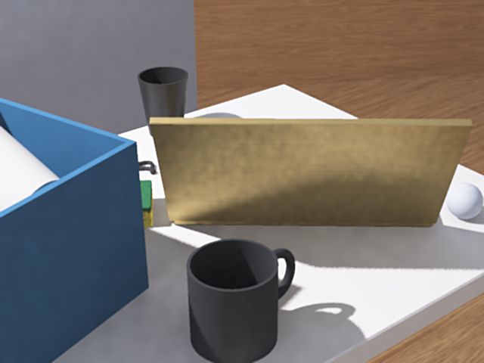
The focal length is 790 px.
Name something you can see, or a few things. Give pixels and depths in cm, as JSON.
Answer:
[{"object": "mug", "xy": [238, 311], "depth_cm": 69.0}, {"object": "laptop", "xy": [307, 170], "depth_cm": 82.9}]

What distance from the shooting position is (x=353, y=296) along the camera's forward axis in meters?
0.809

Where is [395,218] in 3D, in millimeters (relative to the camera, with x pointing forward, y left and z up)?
(909, -176, -42)

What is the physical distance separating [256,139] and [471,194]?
288mm

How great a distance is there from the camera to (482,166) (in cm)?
297.7

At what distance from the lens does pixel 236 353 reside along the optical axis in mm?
713

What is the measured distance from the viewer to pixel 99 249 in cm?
73.9

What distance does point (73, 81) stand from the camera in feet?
4.561

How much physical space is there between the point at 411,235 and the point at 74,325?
0.397 m

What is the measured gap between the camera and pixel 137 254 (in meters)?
0.791

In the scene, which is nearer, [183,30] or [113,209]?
[113,209]

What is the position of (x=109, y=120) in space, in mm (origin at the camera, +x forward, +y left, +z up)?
(1468, 247, 113)

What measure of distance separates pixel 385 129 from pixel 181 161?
212 mm

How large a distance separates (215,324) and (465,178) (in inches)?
18.57

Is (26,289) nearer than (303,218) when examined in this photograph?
Yes

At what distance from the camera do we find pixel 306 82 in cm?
371.3

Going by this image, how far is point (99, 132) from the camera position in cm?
76.0
